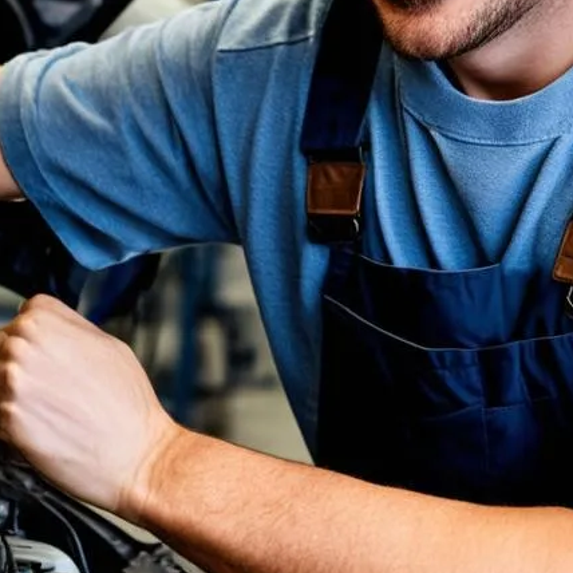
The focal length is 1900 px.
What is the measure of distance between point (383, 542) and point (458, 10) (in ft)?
1.37

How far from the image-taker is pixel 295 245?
172 centimetres

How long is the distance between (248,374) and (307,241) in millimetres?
3583

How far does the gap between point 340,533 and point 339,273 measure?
304 mm

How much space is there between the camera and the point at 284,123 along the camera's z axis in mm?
1710

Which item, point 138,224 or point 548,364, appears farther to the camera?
point 138,224

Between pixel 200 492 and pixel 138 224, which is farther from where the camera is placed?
pixel 138 224

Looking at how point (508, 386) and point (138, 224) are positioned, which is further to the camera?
point (138, 224)

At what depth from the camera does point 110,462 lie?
4.90 ft

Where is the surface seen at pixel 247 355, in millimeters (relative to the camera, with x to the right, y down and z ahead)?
(-107, 186, 5162)

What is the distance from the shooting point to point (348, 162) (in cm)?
165

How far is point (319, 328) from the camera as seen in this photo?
1707 mm

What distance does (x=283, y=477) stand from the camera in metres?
1.46

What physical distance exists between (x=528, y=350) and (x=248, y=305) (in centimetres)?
395

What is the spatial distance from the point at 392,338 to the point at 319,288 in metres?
0.15

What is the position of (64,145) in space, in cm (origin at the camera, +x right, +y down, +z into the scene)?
(-21, -14, 183)

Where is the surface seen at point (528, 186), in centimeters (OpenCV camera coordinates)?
(20, -8, 156)

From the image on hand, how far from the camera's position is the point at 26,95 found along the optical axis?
186cm

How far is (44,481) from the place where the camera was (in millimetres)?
2071

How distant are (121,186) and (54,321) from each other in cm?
31

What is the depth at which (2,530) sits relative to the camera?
77.3 inches
